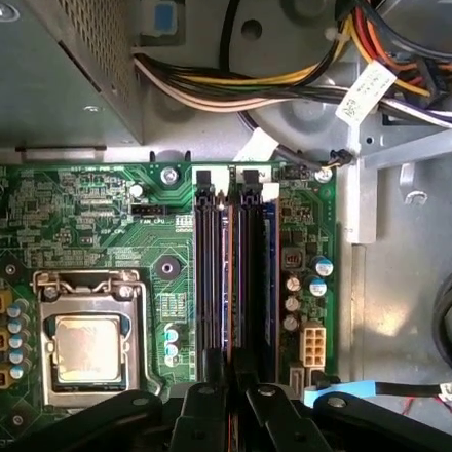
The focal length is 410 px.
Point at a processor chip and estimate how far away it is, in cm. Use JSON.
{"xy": [88, 352], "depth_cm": 19.2}
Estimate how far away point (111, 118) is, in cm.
13.5
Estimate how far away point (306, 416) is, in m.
0.10
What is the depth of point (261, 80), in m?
0.19
